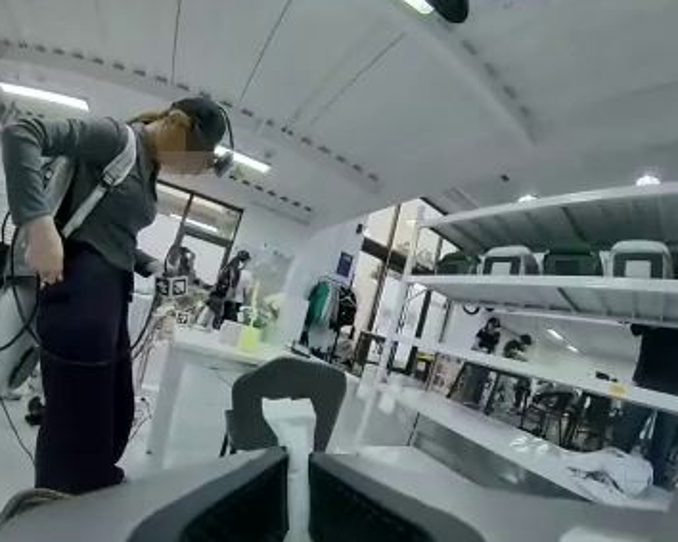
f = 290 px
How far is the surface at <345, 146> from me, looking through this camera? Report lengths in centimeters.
318.2
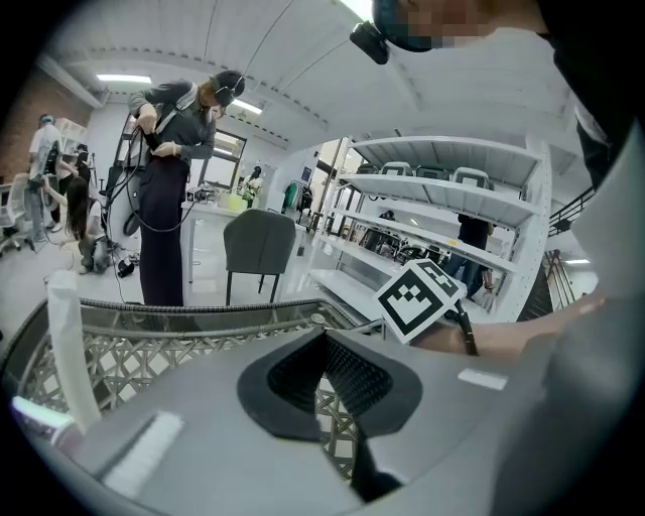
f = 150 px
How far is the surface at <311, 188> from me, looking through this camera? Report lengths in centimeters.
501.4
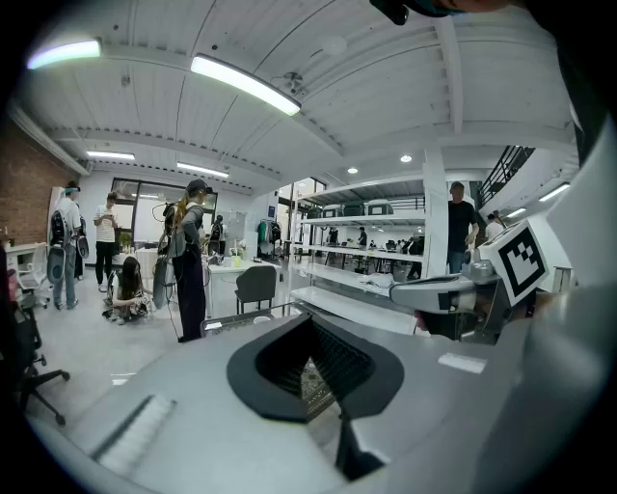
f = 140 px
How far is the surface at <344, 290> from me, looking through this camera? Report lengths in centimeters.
256.1
